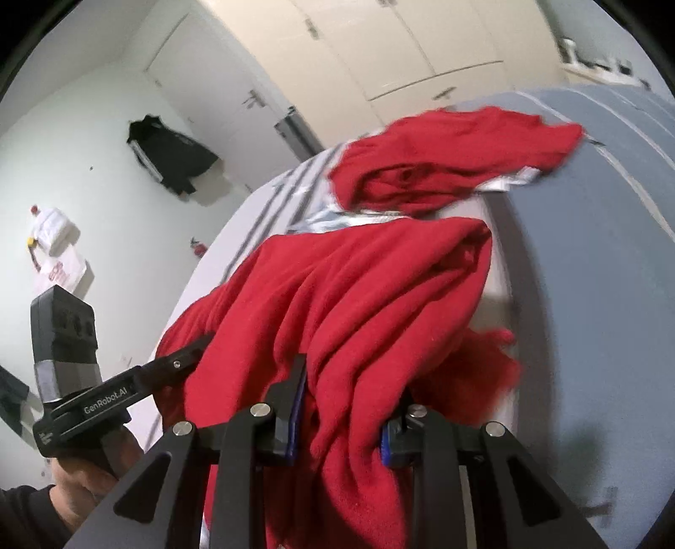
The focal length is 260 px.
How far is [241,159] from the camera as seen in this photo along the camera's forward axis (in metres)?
2.206

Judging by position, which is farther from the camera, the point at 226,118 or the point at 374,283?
the point at 226,118

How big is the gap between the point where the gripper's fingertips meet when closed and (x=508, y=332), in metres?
0.155

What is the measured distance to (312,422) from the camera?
0.088 metres

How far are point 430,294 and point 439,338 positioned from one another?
0.019 metres

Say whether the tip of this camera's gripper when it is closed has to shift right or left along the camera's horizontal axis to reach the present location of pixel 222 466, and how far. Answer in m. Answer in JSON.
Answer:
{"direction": "left", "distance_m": 0.031}

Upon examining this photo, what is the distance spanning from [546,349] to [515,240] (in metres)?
0.135

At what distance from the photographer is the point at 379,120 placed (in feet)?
4.054

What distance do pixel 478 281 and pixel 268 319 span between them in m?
0.098

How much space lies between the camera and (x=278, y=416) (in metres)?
0.075

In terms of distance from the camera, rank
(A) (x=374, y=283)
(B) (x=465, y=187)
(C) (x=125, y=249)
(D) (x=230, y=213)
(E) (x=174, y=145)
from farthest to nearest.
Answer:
(D) (x=230, y=213), (E) (x=174, y=145), (C) (x=125, y=249), (B) (x=465, y=187), (A) (x=374, y=283)

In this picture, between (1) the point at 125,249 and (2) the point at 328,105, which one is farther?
(1) the point at 125,249

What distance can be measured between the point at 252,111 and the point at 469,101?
1.928m

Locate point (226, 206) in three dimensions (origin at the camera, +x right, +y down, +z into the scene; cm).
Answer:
(-112.2, -85.6, 235.1)

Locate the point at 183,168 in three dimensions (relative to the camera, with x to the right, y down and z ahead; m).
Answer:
(-1.354, -1.083, 1.800)

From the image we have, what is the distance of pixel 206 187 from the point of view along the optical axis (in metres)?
2.161

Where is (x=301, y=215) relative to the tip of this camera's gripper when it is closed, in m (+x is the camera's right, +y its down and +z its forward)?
(-0.088, -0.216, 0.459)

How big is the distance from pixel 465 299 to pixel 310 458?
0.283ft

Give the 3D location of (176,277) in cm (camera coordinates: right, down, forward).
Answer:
(-133.4, -12.2, 185.1)

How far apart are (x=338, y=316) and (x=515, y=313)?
7.35 inches

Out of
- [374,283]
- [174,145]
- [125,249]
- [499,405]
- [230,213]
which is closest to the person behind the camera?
[374,283]

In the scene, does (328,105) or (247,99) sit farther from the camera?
(247,99)

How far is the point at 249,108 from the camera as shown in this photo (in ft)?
5.739

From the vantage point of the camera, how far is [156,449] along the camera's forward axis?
0.052m

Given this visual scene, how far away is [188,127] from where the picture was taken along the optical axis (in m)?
1.909

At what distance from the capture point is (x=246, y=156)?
217.1 centimetres

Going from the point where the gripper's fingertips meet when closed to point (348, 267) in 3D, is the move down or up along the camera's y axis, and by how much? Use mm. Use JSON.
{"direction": "up", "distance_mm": 47}
